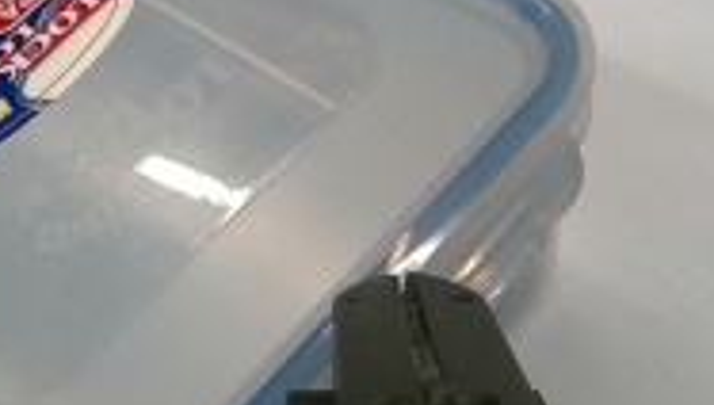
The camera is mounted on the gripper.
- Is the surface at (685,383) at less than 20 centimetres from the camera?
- yes
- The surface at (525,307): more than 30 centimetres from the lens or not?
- no
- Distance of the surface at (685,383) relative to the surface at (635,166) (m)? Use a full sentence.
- Measured point to point, the surface at (635,166) and the surface at (685,383) are 0.053 metres apart.
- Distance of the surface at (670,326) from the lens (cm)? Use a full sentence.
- The surface at (670,326) is at a depth of 17.1 centimetres.
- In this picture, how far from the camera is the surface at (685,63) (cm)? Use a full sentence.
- Seen from the camera, the surface at (685,63) lies at a depth of 20.7 centimetres.
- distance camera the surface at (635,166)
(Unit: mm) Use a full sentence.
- In this image, the depth of the surface at (635,166) is roughly 194 millimetres.
